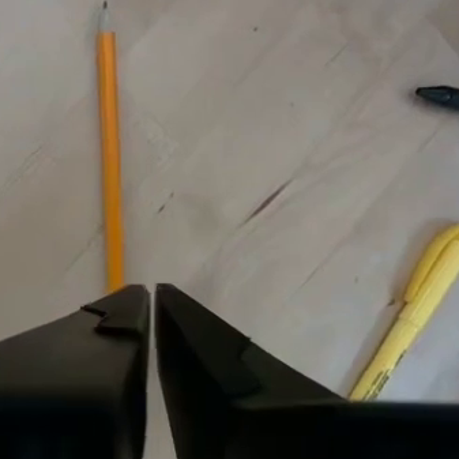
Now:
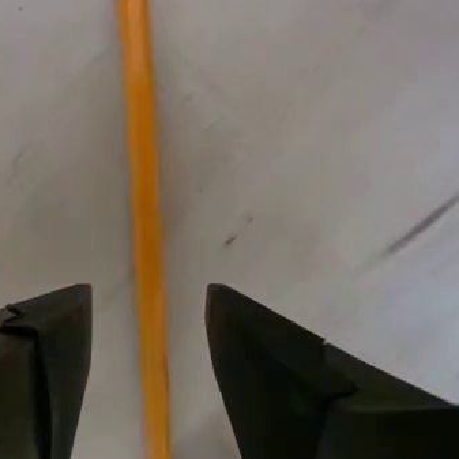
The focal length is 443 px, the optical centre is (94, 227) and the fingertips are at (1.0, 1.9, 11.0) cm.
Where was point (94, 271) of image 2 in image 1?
[75, 227]
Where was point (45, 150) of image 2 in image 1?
[50, 150]
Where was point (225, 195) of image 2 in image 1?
[158, 180]
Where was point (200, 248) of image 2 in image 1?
[143, 213]
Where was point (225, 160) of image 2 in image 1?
[158, 159]
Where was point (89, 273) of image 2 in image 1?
[72, 228]
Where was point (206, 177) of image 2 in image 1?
[147, 170]
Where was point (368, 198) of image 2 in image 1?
[239, 183]
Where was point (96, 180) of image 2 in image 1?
[80, 170]
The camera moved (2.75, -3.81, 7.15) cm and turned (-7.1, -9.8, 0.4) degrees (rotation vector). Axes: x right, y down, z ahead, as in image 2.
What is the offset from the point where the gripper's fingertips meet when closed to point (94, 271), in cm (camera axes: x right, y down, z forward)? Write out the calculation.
Same point in image 1: (75, 227)
Lens distortion: small
Without the rotation = (75, 227) rotated by (7.1, 9.8, -0.4) degrees = (151, 171)
Shift in y = 171 − 271 = -100 px
Pixels from centre = 171 − 227 = -56 px
Depth = (focal length × move down − pixels from centre × move ahead) / shift = (443 × (-3.81) − (-56) × 7.15) / (-100) = (-1687.83 − (-400.4)) / (-100) = -1287.43 / (-100) = 12.9 cm
Right of the camera = (x − centre x) × depth / focal length = (94 − 94) × 12.9 / 443 = 0.0 cm
Down from the camera = (y − centre y) × depth / focal length = (271 − 227) × 12.9 / 443 = 1.3 cm
From the fingertips = (right, down, depth) − fingertips = (0.0, 1.3, 12.9) − (1.0, 1.9, 11.0) = (-1.0, -0.6, 1.9) cm
Is that point where the fingertips would close? no
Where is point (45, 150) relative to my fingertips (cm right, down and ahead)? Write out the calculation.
Same point in image 1: (50, 150)
Lens distortion: small
Without the rotation = (50, 150) rotated by (7.1, 9.8, -0.4) degrees = (125, 92)
Shift in x = 125 − 45 = 80 px
Pixels from centre = 125 − 94 = 31 px
Depth = (focal length × move right − pixels from centre × move ahead) / shift = (443 × 2.75 − 31 × 7.15) / 80 = (1218.25 − 221.65) / 80 = 996.6 / 80 = 12.5 cm
Right of the camera = (x − centre x) × depth / focal length = (45 − 94) × 12.5 / 443 = -1.4 cm
Down from the camera = (y − centre y) × depth / focal length = (150 − 227) × 12.5 / 443 = -2.2 cm
From the fingertips = (right, down, depth) − fingertips = (-1.4, -2.2, 12.5) − (1.0, 1.9, 11.0) = (-2.4, -4.1, 1.5) cm
Is that point where the fingertips would close? no
